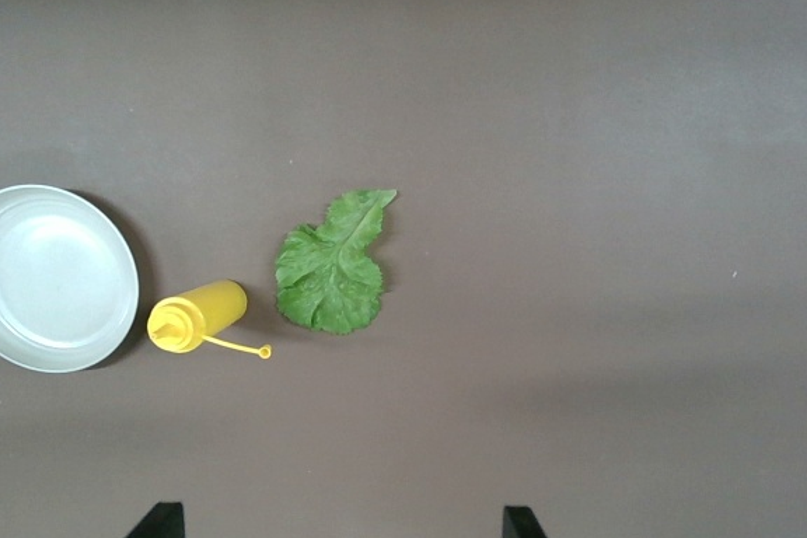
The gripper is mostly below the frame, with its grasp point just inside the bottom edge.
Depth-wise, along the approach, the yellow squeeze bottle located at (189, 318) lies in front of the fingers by 29 centimeters.
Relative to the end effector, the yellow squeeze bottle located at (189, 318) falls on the left.
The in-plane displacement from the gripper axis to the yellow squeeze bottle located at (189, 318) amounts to 15 centimeters left and 3 centimeters up.
